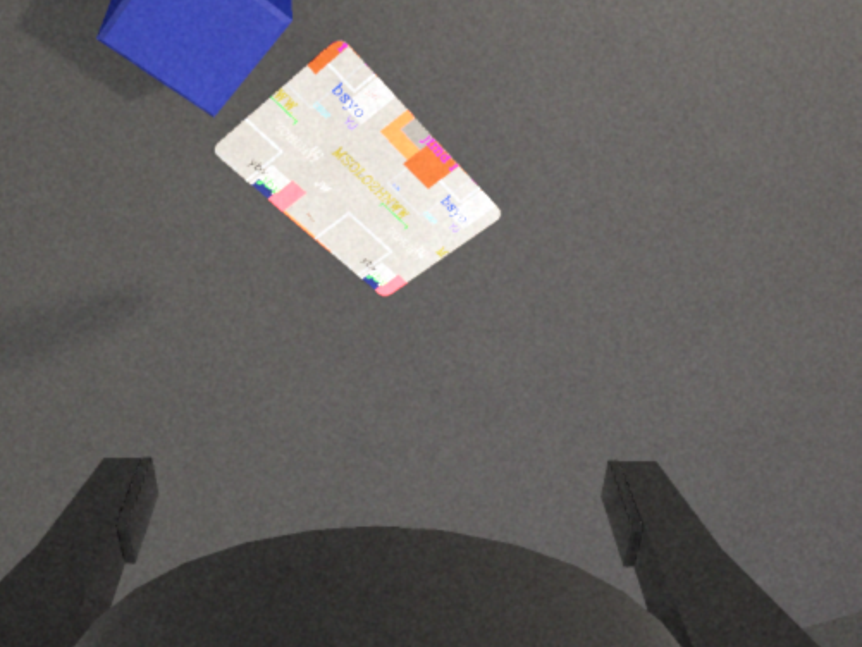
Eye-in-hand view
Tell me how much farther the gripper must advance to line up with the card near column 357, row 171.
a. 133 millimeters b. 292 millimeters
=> a.
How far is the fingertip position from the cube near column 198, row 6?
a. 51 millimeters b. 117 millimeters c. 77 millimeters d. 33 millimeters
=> b.
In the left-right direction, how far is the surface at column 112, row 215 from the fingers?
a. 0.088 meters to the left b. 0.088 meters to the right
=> a.
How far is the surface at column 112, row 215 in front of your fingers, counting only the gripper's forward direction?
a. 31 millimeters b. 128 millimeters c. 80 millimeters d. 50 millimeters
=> b.
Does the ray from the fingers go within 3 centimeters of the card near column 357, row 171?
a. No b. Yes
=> b.
